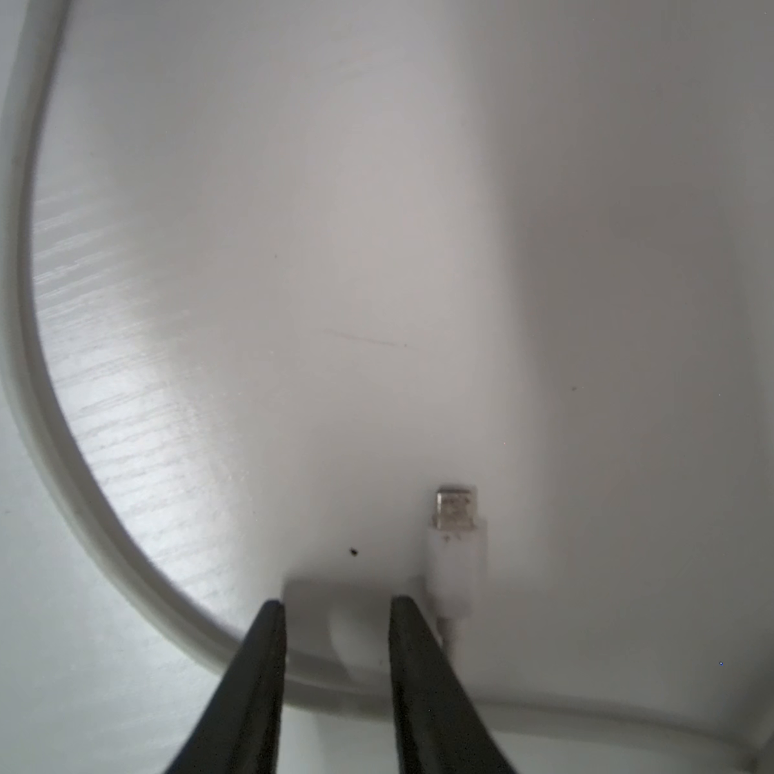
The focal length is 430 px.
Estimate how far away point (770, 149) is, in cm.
9.1
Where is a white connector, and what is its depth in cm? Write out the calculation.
Pixel: (454, 536)
Endpoints: (455, 486), (455, 644)
Size in the image = 644 - 486 = 158 px
Physical size: about 3.6 cm
Distance = focal length * physical size / size in the image = 430 * 3.6 / 158 = 9.8 cm
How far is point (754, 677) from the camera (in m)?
0.105
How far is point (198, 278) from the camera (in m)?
0.092
